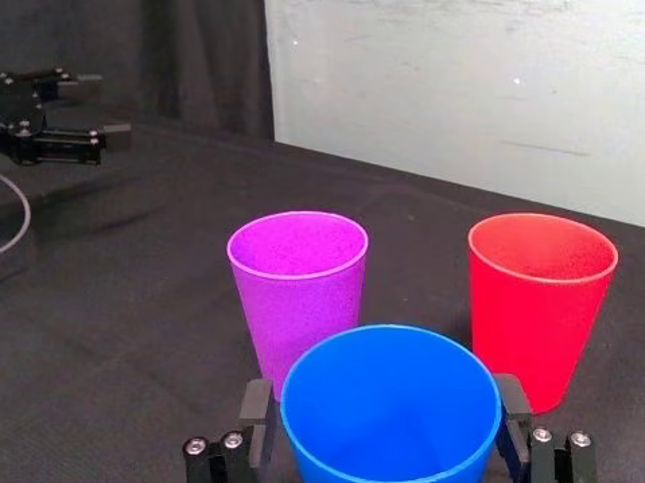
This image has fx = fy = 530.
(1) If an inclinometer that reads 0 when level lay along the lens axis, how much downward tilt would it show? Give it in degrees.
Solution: 28
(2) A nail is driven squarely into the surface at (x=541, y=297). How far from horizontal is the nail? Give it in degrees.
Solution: 8
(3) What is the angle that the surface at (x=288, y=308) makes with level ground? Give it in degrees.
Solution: 84
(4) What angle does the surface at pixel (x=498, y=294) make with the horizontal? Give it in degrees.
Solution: 82
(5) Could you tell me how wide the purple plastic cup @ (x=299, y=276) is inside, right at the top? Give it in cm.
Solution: 6.0
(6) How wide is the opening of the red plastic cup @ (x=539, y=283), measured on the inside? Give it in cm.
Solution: 6.2
